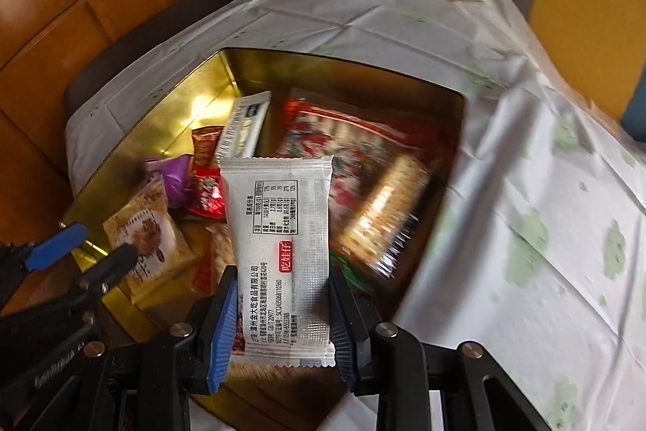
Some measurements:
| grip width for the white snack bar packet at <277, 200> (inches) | 1.4 |
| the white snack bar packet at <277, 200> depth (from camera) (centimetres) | 12.0 |
